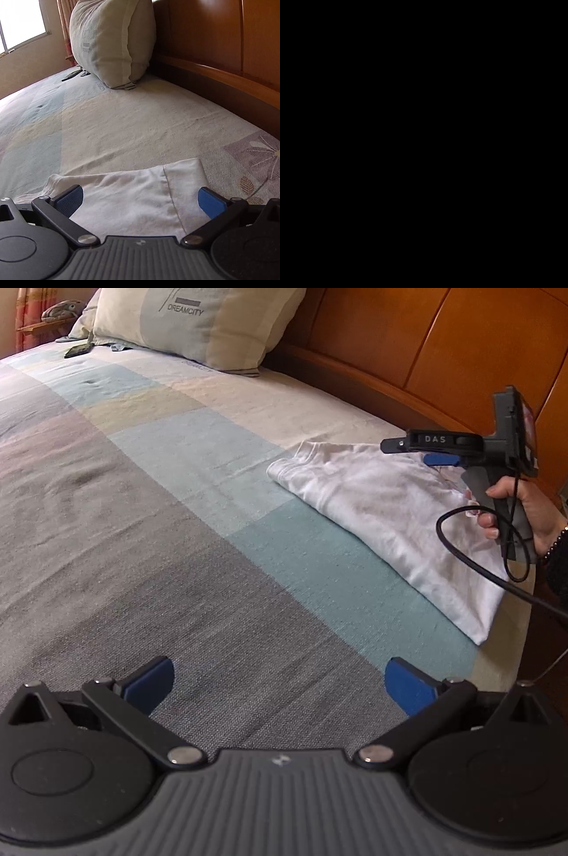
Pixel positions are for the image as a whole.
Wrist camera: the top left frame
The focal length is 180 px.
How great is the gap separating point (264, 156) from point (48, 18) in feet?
8.632

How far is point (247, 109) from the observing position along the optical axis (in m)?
0.277

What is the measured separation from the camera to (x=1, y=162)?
1.060 ft

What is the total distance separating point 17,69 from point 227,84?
2.561 meters

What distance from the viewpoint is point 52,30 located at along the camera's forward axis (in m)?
1.840

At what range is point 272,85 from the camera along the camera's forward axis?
21.0cm

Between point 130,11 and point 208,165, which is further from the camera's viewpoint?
point 130,11

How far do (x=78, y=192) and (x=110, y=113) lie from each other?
0.953ft

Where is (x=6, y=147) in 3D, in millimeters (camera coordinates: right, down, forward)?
(-350, 17, 376)

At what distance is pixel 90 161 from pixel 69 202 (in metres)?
0.164

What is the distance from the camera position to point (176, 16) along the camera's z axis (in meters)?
0.390

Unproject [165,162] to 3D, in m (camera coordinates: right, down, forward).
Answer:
(0.034, 0.030, 0.233)

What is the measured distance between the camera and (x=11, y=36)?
1.688 meters

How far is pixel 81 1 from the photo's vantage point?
2.314 feet

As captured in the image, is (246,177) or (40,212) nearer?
(40,212)

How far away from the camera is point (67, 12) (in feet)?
5.416

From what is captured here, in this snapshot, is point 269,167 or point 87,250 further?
point 269,167
